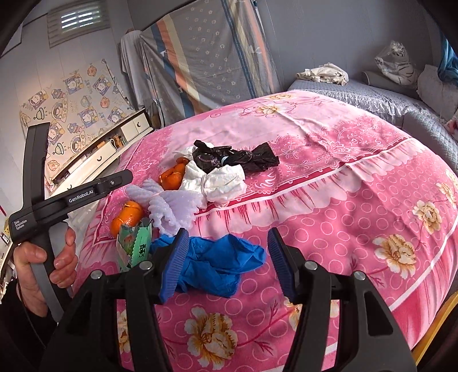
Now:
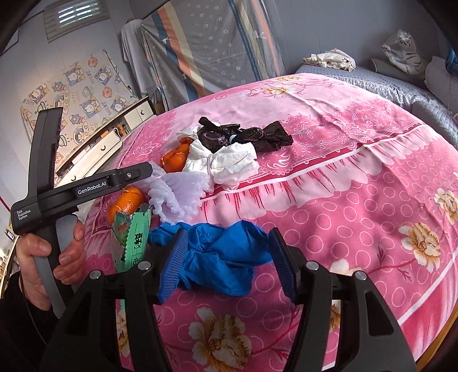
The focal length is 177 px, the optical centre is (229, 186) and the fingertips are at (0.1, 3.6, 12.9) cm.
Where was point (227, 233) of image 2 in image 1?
[216, 245]
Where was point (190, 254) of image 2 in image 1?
[186, 262]
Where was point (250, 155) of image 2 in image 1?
[238, 177]
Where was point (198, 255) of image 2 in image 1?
[193, 263]
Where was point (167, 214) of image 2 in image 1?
[165, 227]
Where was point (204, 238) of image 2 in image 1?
[198, 249]
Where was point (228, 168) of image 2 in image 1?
[219, 189]
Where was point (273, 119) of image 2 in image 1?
[262, 140]
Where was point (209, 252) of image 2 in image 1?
[202, 261]
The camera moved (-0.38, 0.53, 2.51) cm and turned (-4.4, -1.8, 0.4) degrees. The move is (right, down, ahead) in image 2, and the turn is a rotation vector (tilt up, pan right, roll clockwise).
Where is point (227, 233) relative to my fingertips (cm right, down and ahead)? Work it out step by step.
Same point in image 1: (216, 245)
Lens distortion: small
With the camera's turn undone = (216, 245) rotated by (4.4, 1.8, -0.4) degrees = (222, 230)
Parallax in x = 222 − 227 = -5 px, too small to triangulate
Depth ≈ 11.8 cm
Right of the camera ≈ -0.1 cm
Down from the camera ≈ 3.3 cm
Offset = (right, down, depth) − fingertips = (-0.1, 3.3, 11.8) − (0.1, 3.6, 12.9) = (-0.2, -0.3, -1.1) cm
Between the fingers? yes
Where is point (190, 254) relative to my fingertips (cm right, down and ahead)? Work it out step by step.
Same point in image 1: (186, 262)
Lens distortion: small
With the camera's turn undone = (186, 262) rotated by (4.4, 1.8, -0.4) degrees = (193, 246)
Parallax in y = 246 − 254 = -8 px, too small to triangulate
Depth ≈ 11.5 cm
Right of the camera ≈ -2.7 cm
Down from the camera ≈ 4.8 cm
Offset = (right, down, depth) − fingertips = (-2.7, 4.8, 11.5) − (0.1, 3.6, 12.9) = (-2.8, 1.2, -1.4) cm
Between the fingers? maybe
